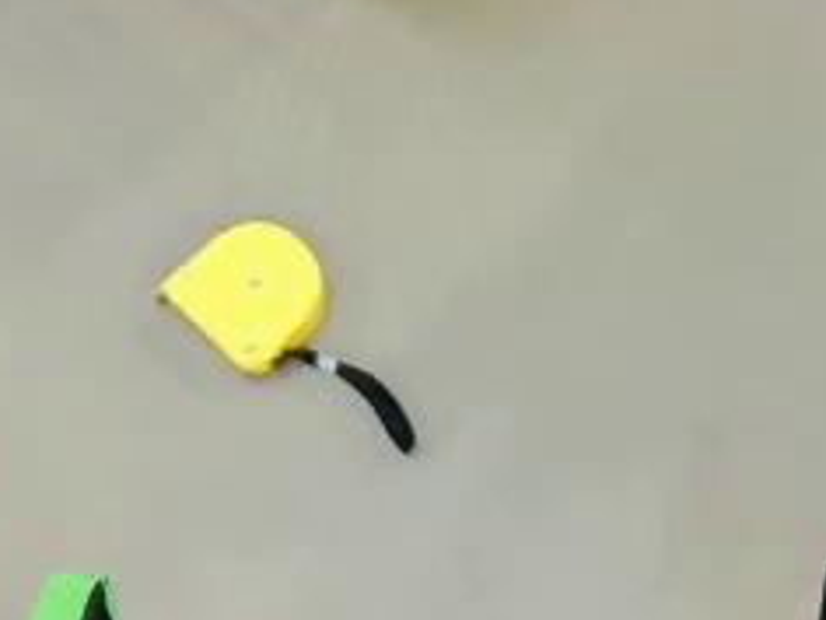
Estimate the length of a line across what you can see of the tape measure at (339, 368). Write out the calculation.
Real size ≈ 12.2 cm
Endpoints: (205, 245), (414, 437)
Size in pixels = √((414 − 205)² + (437 − 245)²) = 284 px
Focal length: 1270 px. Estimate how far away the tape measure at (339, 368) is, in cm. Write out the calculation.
Depth = focal length × real size ÷ size in pixels = 1270 × 12.2 ÷ 284 = 54.6 cm
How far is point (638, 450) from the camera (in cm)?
52.1
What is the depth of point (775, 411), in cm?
52.4
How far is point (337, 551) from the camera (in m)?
0.51
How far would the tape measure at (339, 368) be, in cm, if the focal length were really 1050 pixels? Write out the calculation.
Depth = focal length × real size ÷ size in pixels = 1050 × 12.2 ÷ 284 = 45.1 cm
